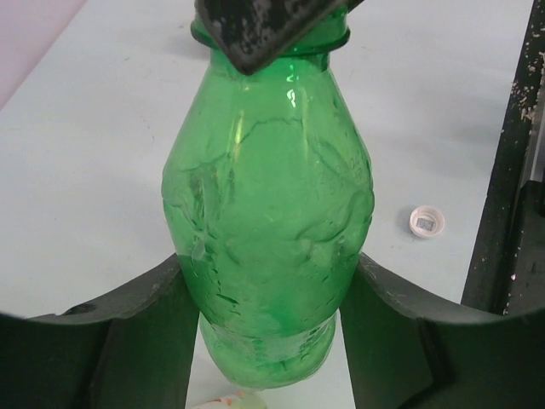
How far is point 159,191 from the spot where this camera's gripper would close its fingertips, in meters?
0.293

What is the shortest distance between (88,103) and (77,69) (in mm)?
88

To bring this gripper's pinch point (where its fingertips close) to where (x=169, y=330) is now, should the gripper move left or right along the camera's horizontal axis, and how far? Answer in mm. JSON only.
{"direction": "left", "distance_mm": 29}

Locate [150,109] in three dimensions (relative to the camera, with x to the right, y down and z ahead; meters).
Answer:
(-0.175, -0.137, 0.464)

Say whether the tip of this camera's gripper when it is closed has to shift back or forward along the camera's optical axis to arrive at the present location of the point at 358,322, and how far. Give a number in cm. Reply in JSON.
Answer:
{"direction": "back", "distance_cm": 4.0}

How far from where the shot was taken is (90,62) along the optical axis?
53.5 cm

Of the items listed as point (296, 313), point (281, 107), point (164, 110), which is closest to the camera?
point (281, 107)

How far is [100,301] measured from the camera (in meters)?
0.083

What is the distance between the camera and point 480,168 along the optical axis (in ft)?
1.102

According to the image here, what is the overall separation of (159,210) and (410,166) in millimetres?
287

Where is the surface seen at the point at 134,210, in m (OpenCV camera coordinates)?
(-0.171, 0.005, 0.402)

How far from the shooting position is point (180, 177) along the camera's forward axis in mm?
88

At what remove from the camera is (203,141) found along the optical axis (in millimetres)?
81

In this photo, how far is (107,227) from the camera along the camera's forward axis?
0.400m

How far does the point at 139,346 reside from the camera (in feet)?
0.247

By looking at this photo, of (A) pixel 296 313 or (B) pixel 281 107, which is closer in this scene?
(B) pixel 281 107

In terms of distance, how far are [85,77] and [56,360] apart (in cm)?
58.7

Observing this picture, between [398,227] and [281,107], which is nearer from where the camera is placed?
[281,107]

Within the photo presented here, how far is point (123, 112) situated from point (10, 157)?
0.185 meters

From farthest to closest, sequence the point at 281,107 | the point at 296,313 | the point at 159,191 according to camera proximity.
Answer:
the point at 159,191, the point at 296,313, the point at 281,107

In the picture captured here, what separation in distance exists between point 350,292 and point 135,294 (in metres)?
0.072

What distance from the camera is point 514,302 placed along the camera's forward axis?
282mm

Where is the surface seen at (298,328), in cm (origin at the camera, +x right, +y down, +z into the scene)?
(0.7, 3.9, 10.6)

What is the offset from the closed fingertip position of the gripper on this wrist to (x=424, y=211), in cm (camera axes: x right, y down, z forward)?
(14.9, -1.3, 17.8)

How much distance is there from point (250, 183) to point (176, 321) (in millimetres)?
55

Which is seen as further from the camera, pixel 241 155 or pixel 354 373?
pixel 354 373

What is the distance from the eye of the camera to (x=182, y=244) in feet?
0.320
